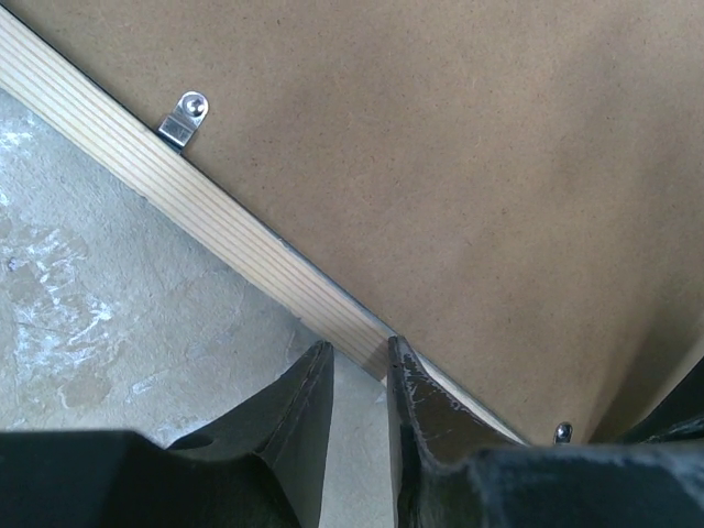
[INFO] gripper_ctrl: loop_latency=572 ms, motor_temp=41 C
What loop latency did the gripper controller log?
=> The logged loop latency was 572 ms.
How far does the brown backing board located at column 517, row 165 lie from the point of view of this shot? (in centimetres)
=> 15.9
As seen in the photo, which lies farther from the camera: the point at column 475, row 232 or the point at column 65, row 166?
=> point at column 475, row 232
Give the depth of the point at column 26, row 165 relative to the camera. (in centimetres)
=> 13.7
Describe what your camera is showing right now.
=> A dark two-fingered gripper is over a pale wooden strip along the edge of a brown board with small metal clips, with a grey, scuffed surface beside it.
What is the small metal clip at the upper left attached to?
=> The brown board
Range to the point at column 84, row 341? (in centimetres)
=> 14.8
